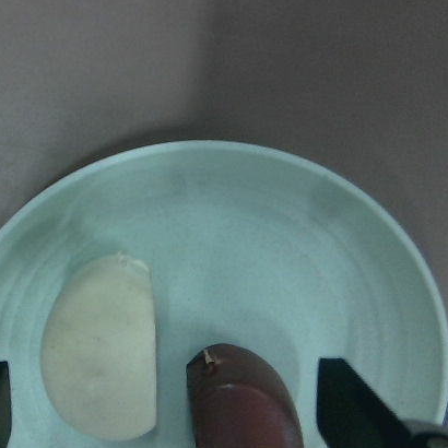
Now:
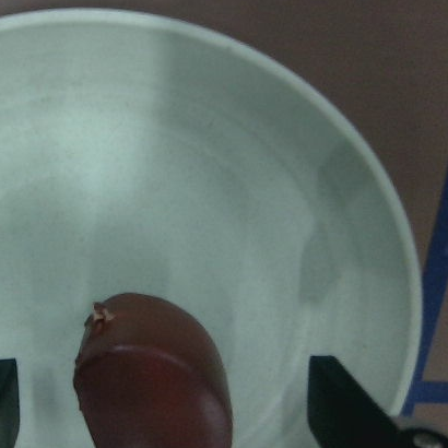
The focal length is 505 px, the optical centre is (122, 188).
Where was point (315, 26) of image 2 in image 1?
[375, 155]
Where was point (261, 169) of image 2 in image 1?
[330, 257]
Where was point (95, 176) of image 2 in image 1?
[205, 252]
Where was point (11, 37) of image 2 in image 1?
[170, 158]
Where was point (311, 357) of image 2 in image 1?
on the gripper
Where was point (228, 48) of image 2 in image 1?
[321, 176]
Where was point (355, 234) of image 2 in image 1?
[400, 312]
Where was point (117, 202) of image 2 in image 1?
[219, 273]
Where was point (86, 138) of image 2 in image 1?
[202, 224]
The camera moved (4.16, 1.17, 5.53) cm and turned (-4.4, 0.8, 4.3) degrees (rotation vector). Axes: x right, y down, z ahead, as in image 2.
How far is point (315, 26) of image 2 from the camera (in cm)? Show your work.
Same point in image 1: (375, 155)
Lens distortion: small
Corrected for the turn = (375, 155) rotated by (4.4, -0.8, -4.3) degrees = (364, 97)
Parallax in y = 97 - 26 = 71 px
Pixels from centre = 97 - 188 = -91 px
Depth = (focal length * move down - pixels from centre * move ahead) / parallax = (505 * 1.17 - (-91) * 5.53) / 71 = (590.85 - (-503.23)) / 71 = 1094.08 / 71 = 15.4 cm
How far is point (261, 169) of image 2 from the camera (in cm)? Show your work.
Same point in image 1: (330, 257)
Lens distortion: small
Corrected for the turn = (330, 257) rotated by (4.4, -0.8, -4.3) degrees = (324, 202)
Parallax in x = 324 - 261 = 63 px
Pixels from centre = 324 - 122 = 202 px
Depth = (focal length * move right - pixels from centre * move ahead) / parallax = (505 * 4.16 - 202 * 5.53) / 63 = (2100.8 - 1117.06) / 63 = 983.74 / 63 = 15.6 cm
